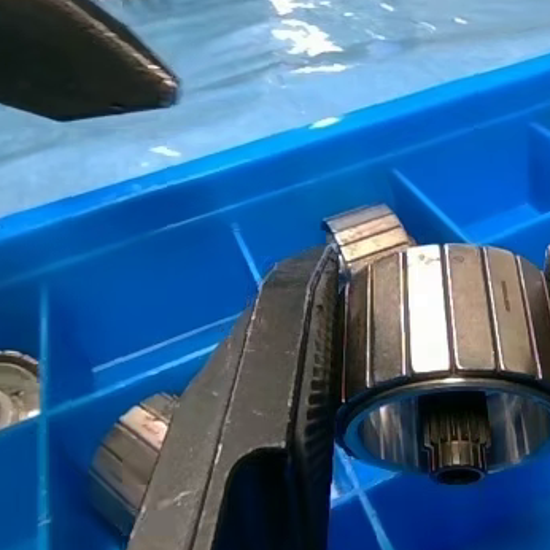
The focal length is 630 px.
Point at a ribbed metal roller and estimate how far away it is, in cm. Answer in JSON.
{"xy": [452, 380], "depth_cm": 7.3}
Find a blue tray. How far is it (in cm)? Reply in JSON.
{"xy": [116, 283], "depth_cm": 17.4}
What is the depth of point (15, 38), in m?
0.123
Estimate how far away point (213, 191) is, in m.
0.174
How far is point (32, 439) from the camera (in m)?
0.135
